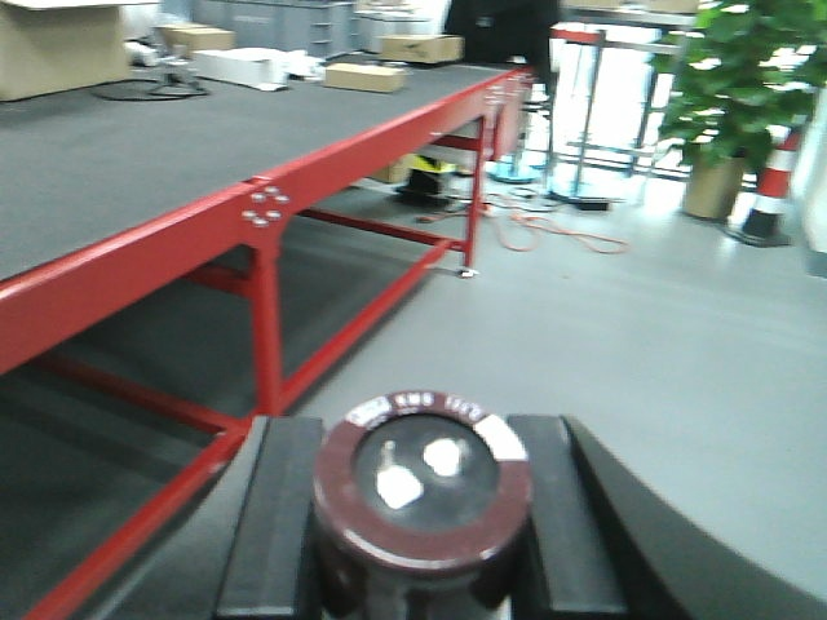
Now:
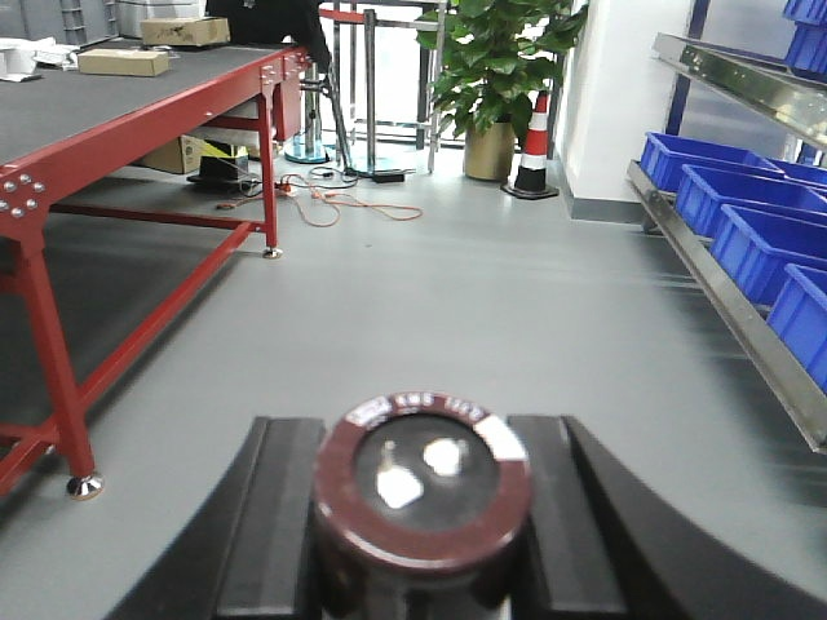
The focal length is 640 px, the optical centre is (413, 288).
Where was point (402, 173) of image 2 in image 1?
[609, 202]
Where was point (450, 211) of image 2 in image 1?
[660, 249]
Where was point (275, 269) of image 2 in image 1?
[467, 289]
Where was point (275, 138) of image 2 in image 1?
[490, 159]
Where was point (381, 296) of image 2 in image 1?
[573, 329]
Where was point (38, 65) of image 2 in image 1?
[287, 76]
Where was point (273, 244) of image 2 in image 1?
[469, 265]
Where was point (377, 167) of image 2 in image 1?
[583, 193]
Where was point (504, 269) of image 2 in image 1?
[717, 320]
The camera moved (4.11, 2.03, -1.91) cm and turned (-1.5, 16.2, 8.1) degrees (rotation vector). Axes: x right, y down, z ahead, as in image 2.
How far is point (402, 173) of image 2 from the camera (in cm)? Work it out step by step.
Match in image 1: (609, 202)
Lens distortion: small
Without the rotation = (609, 202) rotated by (1.5, -16.2, -8.1) degrees = (409, 175)
Disparity in x = 409 - 402 = 7 px, too small to triangulate
Estimated depth ≈ 338.4 cm
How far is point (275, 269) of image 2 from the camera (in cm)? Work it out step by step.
Match in image 1: (467, 289)
Lens distortion: small
Without the rotation = (467, 289) rotated by (1.5, -16.2, -8.1) degrees = (283, 277)
Disparity in x = 283 - 275 = 8 px, too small to triangulate
Estimated depth ≈ 249.9 cm
